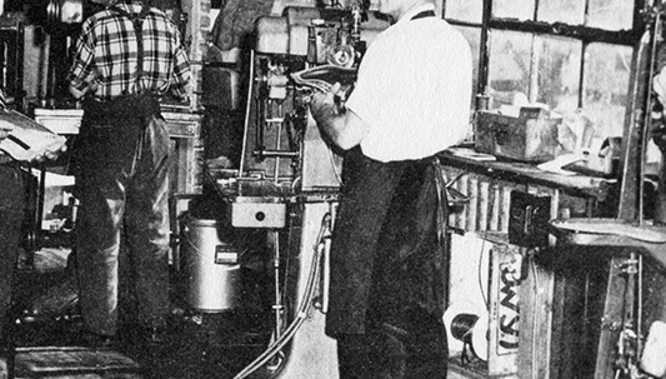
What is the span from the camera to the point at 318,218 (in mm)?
4323

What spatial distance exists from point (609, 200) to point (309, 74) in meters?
1.26

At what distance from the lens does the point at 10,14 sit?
25.4ft

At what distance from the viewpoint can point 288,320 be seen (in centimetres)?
449

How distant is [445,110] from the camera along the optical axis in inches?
153

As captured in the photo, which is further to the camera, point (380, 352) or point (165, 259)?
point (165, 259)

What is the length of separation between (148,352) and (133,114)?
3.83 feet

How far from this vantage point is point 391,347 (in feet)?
13.0

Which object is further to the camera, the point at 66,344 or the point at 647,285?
the point at 66,344

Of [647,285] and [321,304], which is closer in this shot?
[647,285]

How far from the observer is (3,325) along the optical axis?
353 cm

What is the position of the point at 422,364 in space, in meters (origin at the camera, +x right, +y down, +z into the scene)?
(0.33, 0.63, 4.00)

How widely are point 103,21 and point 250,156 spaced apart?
984 mm

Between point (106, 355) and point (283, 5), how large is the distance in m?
2.40

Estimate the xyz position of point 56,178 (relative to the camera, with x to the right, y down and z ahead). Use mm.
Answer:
(-1775, -72, 7087)

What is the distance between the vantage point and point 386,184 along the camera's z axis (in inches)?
154

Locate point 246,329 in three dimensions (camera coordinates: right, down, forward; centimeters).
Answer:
(-46, 75, 591)

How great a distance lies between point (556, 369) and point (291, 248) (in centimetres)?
119

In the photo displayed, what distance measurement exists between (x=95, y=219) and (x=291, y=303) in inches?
59.0

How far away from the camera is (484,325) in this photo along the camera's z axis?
4732mm

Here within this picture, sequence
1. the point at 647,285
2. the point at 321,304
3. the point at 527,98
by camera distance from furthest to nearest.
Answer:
1. the point at 527,98
2. the point at 321,304
3. the point at 647,285

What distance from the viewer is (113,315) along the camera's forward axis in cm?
555

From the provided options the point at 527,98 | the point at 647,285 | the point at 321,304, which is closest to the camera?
the point at 647,285
